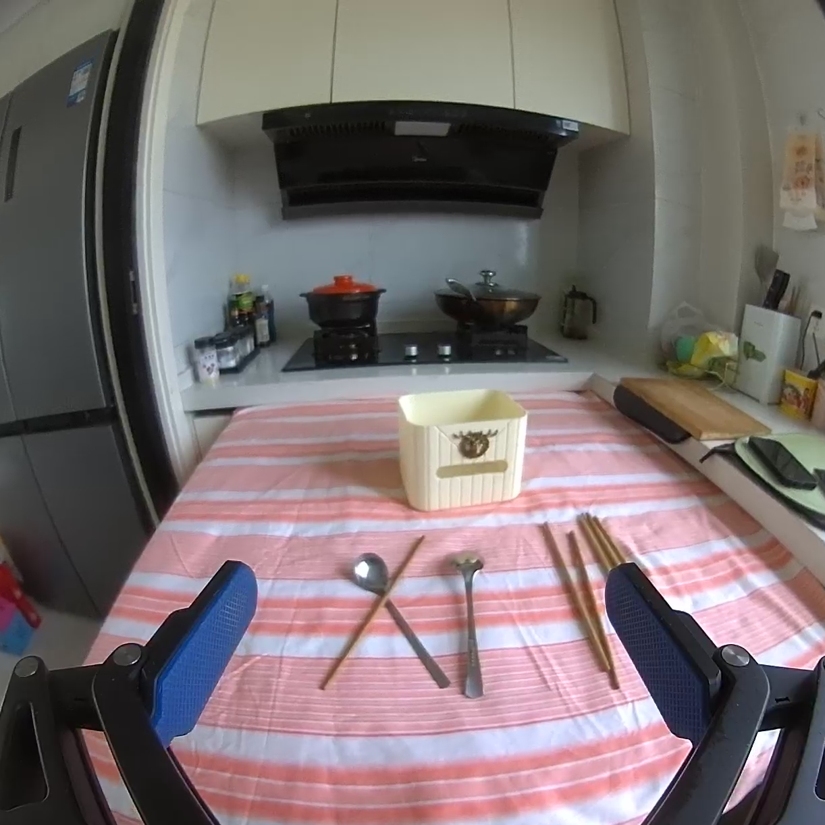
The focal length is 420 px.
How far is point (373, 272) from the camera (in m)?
1.371
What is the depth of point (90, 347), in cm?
73.7
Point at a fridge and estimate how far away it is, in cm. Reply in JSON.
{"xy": [73, 473], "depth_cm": 85.8}
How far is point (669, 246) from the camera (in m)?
0.959
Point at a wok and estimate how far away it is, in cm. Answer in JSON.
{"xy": [490, 306], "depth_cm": 108.0}
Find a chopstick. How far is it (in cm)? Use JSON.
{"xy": [418, 541], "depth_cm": 50.1}
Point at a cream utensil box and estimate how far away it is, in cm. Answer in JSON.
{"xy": [460, 440], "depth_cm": 52.3}
